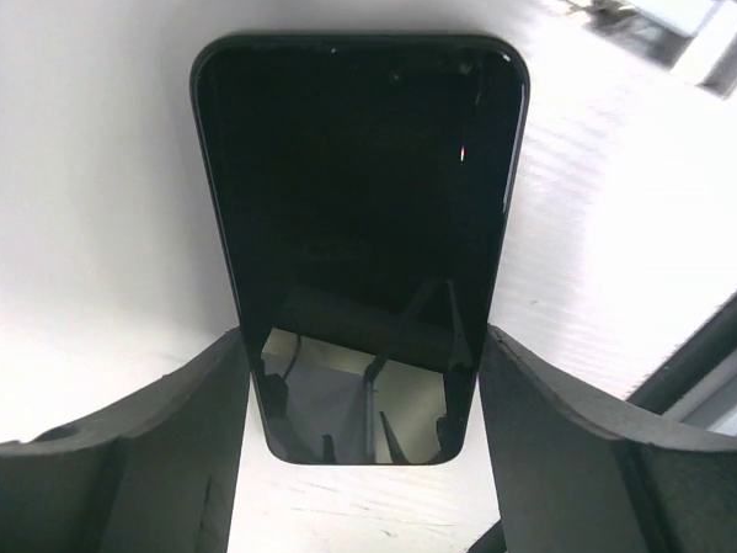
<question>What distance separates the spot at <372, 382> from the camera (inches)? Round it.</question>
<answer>about 6 inches</answer>
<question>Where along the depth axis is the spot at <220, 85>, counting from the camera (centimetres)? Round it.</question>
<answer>about 10 centimetres</answer>
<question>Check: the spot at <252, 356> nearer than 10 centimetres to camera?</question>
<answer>nope</answer>
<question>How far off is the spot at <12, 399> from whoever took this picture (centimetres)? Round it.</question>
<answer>about 17 centimetres</answer>
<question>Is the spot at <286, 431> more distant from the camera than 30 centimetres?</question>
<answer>nope</answer>
